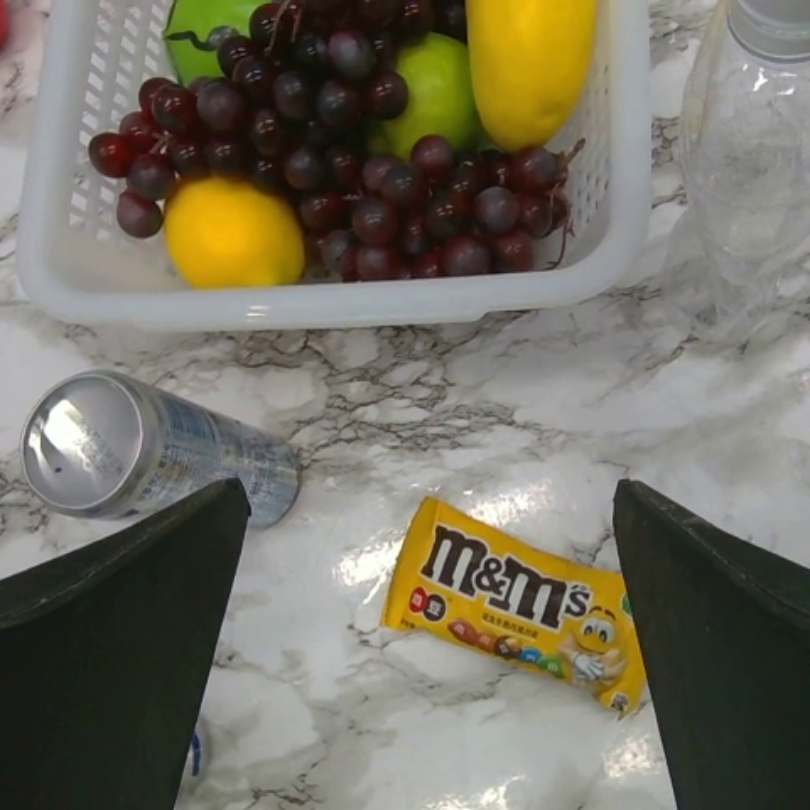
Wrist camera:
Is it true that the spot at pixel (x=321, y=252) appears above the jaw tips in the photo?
yes
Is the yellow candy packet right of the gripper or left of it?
right
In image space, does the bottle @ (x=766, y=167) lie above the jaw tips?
yes
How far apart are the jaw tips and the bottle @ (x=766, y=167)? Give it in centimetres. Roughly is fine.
13cm
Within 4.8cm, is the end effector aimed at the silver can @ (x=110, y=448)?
no
